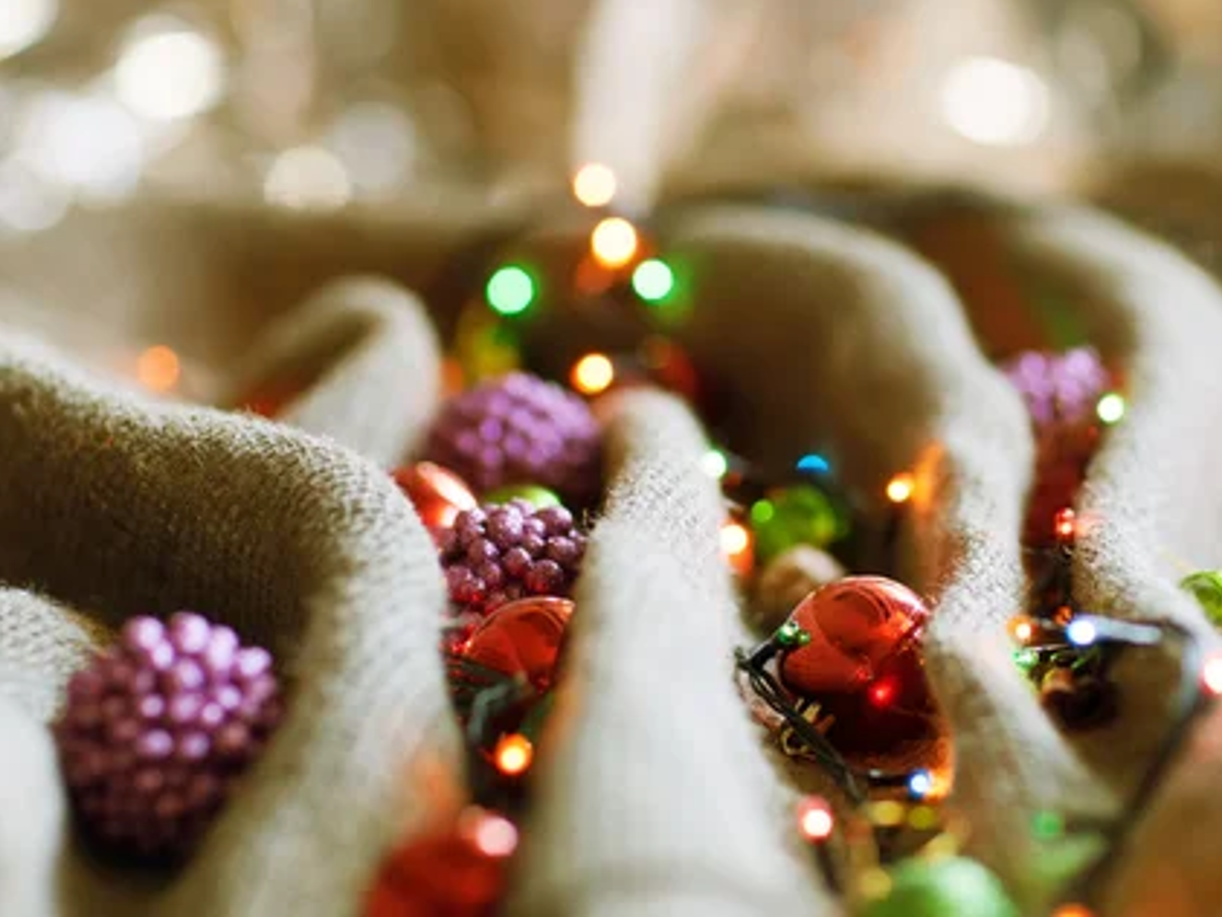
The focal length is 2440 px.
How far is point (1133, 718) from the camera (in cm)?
32.2
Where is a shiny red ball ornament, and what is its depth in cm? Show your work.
Position in the image: (860, 663)
Edges: (831, 581), (889, 747)
Size in the image = √((889 - 831)² + (747 - 581)²) = 176 px
Physical size ≈ 2.5 cm
Depth = focal length · physical size / size in the image = 2440 · 2.5 / 176 = 34.7 cm
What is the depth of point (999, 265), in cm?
48.0
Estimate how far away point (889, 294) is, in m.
0.436
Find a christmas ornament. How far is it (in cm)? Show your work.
Position in the image: (163, 732)
Edges: (100, 840), (224, 628)
Size in the image = √((224 - 100)² + (840 - 628)²) = 246 px
Physical size ≈ 3.2 cm
Depth = focal length · physical size / size in the image = 2440 · 3.2 / 246 = 31.7 cm
